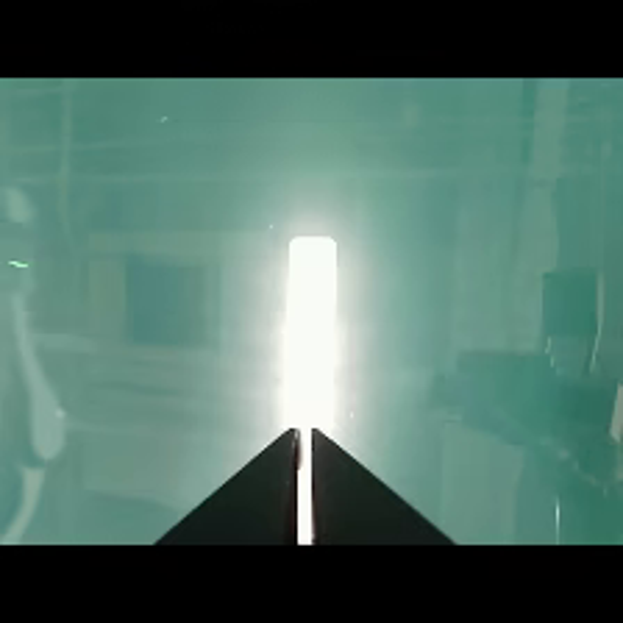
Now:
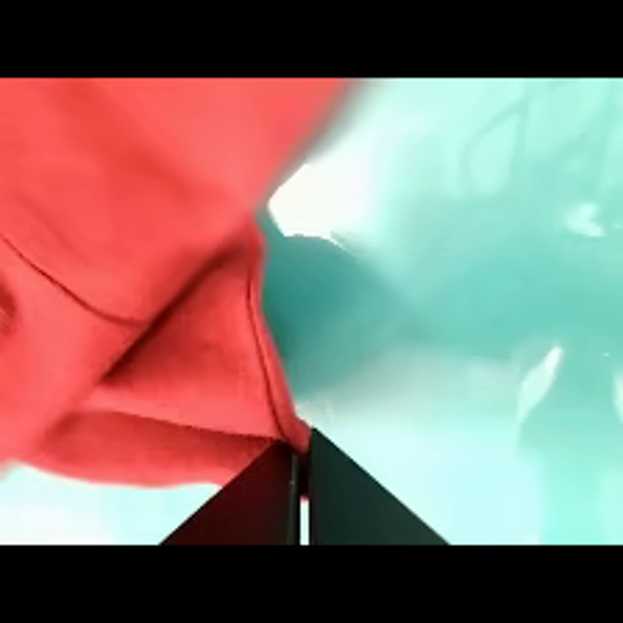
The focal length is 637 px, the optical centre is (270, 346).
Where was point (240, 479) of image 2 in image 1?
on the gripper
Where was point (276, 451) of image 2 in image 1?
on the gripper
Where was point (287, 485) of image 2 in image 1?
on the gripper
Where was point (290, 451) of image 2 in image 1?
on the gripper
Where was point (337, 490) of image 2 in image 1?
on the gripper
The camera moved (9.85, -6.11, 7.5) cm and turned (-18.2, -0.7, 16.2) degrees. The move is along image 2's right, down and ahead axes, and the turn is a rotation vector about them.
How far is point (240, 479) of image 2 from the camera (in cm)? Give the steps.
In image 1: it moves with the camera, so can't triangulate
Depth by eye ≈ 13.1 cm
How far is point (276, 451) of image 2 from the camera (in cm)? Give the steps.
In image 1: it moves with the camera, so can't triangulate
Depth by eye ≈ 14.7 cm
